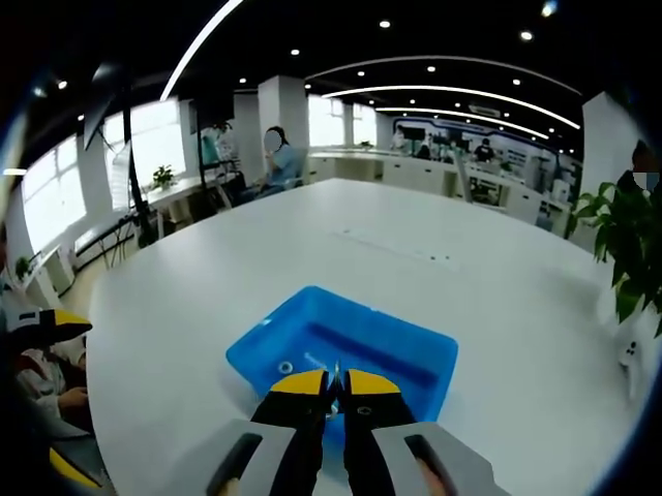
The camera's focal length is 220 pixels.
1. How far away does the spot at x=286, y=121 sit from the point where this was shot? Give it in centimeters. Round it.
323
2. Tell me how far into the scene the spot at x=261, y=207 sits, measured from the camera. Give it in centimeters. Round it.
70
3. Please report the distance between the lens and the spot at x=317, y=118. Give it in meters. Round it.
4.47
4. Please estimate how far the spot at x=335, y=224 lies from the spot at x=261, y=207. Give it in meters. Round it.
0.32
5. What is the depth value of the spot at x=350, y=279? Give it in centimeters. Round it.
34
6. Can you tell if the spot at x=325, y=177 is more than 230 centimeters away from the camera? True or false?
True.
